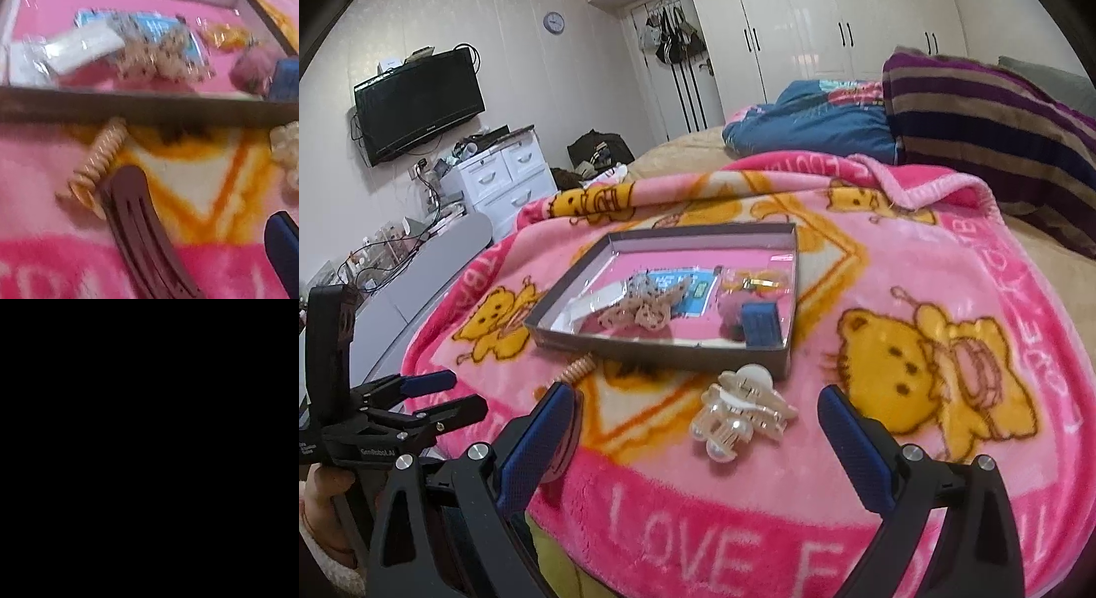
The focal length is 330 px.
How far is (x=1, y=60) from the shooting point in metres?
0.266

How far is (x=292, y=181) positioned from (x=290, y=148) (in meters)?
0.030

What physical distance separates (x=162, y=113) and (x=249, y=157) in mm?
85

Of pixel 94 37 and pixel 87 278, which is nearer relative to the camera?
pixel 87 278

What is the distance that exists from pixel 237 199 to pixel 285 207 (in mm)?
45

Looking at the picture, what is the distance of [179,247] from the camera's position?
0.698 feet

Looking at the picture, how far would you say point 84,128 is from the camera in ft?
0.809

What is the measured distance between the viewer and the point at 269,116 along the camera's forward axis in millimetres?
279

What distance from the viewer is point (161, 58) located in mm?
277

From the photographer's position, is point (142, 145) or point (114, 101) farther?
point (142, 145)

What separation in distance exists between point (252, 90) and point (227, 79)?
2.7cm

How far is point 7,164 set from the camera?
0.697ft

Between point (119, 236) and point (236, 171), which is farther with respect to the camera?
point (236, 171)

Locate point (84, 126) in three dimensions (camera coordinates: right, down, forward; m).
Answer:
(-0.049, -0.017, 0.247)

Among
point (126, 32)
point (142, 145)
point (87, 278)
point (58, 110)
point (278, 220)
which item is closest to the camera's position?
point (278, 220)

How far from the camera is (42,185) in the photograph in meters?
0.210

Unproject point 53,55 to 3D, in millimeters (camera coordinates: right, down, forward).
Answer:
(-76, -75, 249)

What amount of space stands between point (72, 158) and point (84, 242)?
6.2 centimetres

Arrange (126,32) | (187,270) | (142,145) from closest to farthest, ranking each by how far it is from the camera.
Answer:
(187,270) → (142,145) → (126,32)

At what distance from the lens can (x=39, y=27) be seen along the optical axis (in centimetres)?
30.4

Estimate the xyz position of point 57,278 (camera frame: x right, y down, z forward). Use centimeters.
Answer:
(-5.2, 7.5, 17.6)

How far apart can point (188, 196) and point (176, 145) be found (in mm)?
44

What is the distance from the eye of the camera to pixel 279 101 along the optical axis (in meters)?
0.265
